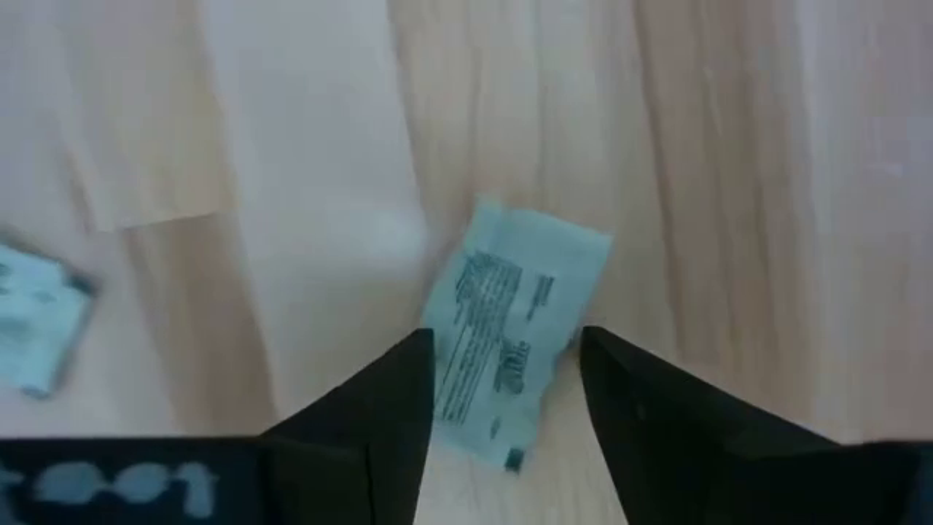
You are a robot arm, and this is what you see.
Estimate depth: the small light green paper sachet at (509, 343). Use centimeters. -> 10.9
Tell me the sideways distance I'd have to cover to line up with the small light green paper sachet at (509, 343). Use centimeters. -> 0.1 to the left
